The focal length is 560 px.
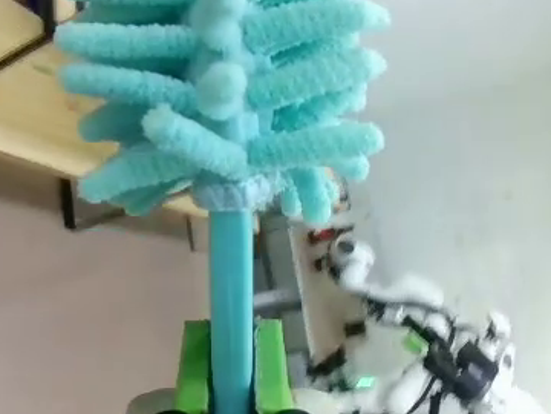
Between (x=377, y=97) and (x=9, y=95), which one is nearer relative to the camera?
(x=9, y=95)

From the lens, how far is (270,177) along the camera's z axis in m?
0.114

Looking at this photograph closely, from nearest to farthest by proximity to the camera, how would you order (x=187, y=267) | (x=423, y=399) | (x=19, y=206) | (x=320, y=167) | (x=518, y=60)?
1. (x=320, y=167)
2. (x=19, y=206)
3. (x=187, y=267)
4. (x=423, y=399)
5. (x=518, y=60)

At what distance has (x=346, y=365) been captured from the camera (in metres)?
2.598

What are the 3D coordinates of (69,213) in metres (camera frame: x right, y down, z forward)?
(-0.322, 0.011, 0.830)

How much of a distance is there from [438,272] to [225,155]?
3763 millimetres

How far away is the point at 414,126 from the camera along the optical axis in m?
3.785

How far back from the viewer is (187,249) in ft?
3.869

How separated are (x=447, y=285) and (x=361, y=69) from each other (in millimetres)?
3745

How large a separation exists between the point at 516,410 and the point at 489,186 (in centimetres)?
295.3

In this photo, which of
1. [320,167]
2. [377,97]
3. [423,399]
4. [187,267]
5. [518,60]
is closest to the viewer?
[320,167]

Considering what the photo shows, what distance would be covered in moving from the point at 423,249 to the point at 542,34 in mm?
1619

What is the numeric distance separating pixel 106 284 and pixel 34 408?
270 mm

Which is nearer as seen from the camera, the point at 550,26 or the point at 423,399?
the point at 423,399

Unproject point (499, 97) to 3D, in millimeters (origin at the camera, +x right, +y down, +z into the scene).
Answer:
(1544, -743, 3559)

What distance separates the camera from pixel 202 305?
1177 mm

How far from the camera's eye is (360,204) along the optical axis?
390.5 centimetres

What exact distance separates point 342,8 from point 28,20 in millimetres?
598

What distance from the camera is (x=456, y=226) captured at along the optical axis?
11.944 feet

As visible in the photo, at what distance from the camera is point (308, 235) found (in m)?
2.508

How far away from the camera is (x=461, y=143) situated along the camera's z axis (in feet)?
12.000

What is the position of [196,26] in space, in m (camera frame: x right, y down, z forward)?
(-0.014, -0.034, 0.100)

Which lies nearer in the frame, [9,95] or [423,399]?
[9,95]
